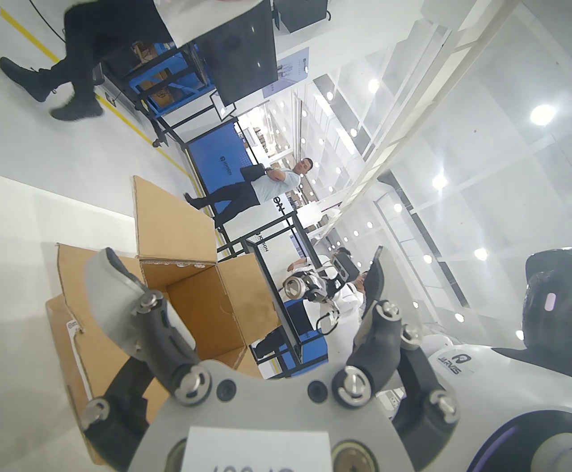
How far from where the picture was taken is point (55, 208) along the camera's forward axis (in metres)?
0.359

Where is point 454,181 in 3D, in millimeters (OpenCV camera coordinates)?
(3878, -1251, 4390)

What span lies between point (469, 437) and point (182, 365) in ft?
1.607

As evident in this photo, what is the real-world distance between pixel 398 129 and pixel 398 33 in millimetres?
1674

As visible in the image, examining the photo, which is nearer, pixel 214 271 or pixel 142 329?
pixel 142 329

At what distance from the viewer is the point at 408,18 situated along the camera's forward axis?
10.178 ft

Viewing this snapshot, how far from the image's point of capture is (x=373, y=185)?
20.741ft

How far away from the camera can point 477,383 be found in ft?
1.112

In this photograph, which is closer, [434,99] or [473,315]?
[434,99]

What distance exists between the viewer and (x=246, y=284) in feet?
1.950

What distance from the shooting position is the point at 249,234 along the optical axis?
1.266 meters

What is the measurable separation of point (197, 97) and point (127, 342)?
341.8 centimetres

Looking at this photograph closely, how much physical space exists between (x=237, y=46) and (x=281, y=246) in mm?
2411

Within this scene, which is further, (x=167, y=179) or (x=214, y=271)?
(x=167, y=179)

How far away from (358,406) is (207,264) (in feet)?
1.599

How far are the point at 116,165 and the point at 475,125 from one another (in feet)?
18.821

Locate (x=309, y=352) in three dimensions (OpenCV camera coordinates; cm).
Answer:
(23.0, 72.7, 136.8)

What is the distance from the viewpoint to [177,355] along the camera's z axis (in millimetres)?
69

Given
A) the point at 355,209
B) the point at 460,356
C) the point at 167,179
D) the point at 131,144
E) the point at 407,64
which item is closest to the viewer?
the point at 460,356

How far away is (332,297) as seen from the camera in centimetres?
56.0

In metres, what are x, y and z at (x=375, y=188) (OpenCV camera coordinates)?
(3.046, -1.530, 6.310)

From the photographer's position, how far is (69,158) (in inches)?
46.51

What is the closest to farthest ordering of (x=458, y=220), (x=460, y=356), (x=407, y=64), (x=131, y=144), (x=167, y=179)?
(x=460, y=356) < (x=131, y=144) < (x=167, y=179) < (x=407, y=64) < (x=458, y=220)
